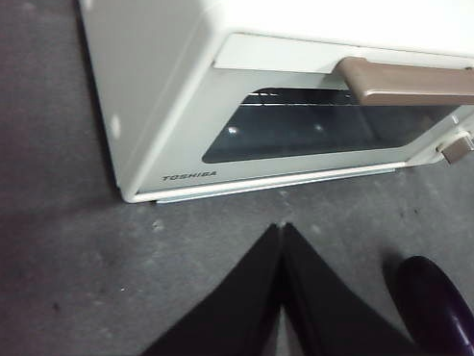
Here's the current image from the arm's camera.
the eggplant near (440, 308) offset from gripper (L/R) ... right: 0.130 m
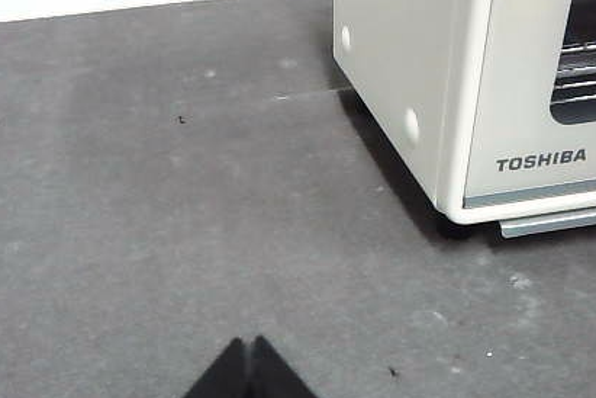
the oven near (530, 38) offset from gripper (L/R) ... right: 0.106 m
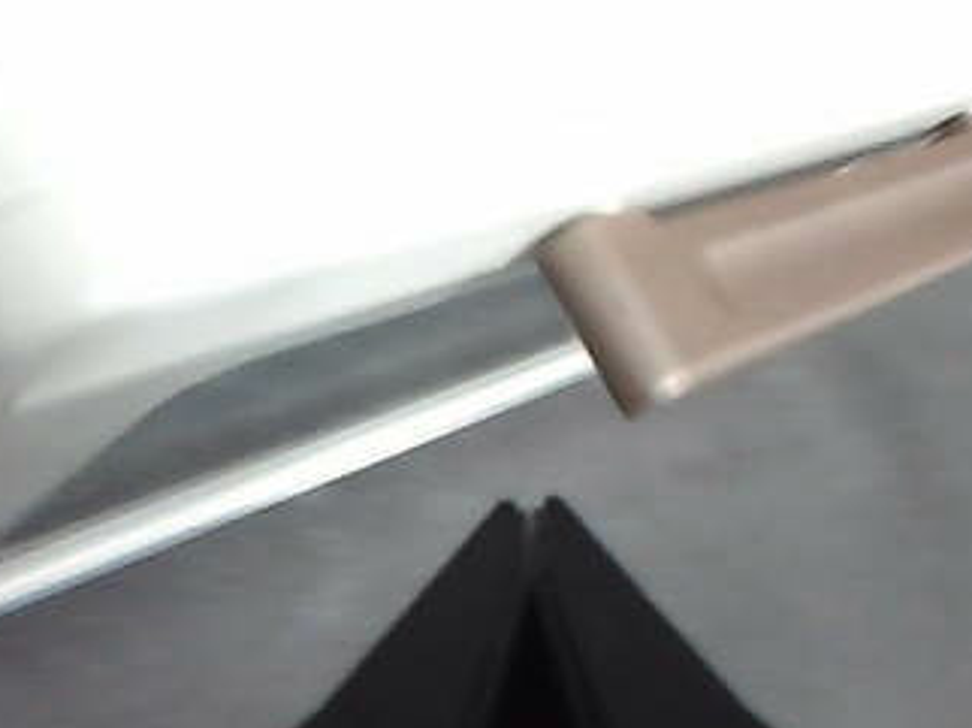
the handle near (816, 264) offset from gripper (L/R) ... right: 0.043 m
